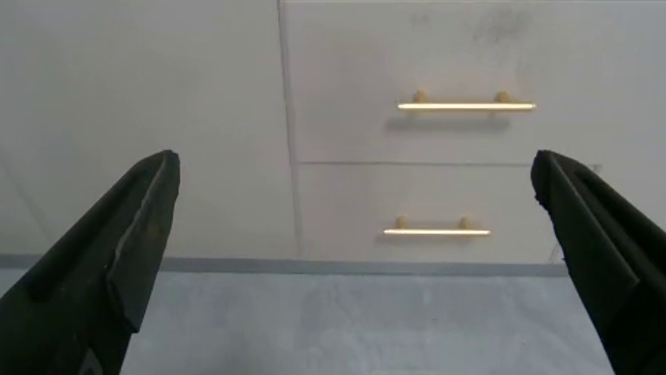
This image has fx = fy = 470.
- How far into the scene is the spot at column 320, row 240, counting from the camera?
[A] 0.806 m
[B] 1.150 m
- A
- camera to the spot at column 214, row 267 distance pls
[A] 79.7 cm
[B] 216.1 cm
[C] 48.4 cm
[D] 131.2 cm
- A
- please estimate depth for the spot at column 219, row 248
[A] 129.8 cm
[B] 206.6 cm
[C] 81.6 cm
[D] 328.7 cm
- C
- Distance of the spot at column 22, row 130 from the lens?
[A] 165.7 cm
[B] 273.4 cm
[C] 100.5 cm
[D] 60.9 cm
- D
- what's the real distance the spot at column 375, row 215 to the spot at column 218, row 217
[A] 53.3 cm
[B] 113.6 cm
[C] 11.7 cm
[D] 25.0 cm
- D
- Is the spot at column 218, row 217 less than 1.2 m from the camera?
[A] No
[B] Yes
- B
